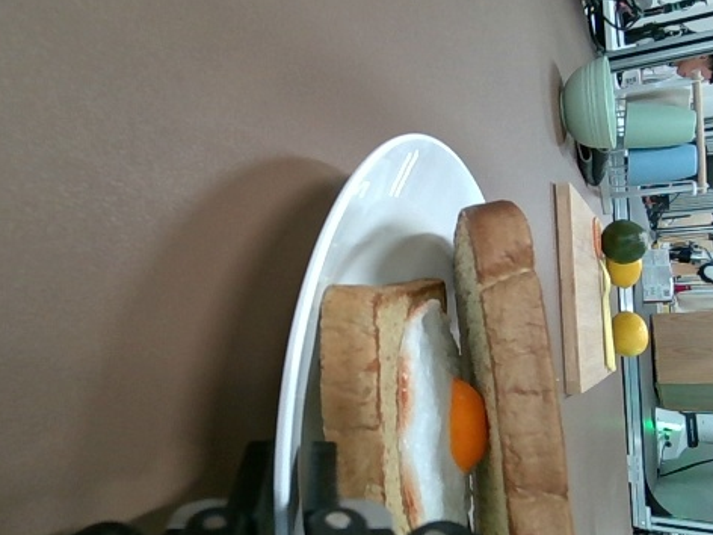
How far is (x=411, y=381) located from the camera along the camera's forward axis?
0.192m

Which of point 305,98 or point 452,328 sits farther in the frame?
point 452,328

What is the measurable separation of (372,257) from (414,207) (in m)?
0.031

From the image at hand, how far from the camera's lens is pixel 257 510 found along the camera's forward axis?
13.0 centimetres

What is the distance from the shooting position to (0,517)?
0.109m

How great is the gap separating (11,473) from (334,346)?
0.281ft

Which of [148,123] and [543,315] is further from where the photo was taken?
[543,315]

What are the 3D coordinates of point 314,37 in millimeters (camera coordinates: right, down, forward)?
(-16, -89, 224)

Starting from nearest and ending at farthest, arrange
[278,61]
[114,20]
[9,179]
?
[9,179] < [114,20] < [278,61]

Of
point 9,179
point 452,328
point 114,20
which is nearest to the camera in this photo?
point 9,179

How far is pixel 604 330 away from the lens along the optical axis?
87.7 cm

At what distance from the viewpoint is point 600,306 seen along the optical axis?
0.856m

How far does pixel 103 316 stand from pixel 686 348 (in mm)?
3044

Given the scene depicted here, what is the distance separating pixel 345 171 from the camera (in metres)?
0.238

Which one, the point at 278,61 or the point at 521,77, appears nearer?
the point at 278,61

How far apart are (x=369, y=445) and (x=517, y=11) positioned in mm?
521

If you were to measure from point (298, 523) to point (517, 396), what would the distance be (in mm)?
80

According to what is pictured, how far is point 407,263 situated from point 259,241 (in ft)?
0.286

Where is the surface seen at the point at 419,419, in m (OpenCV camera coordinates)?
(0.020, 0.049, 0.192)

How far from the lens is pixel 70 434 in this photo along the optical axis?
12.3 centimetres

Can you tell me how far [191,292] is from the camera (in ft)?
0.514

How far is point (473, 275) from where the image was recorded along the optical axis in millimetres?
202

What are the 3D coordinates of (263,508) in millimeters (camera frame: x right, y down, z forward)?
(-22, 56, 137)
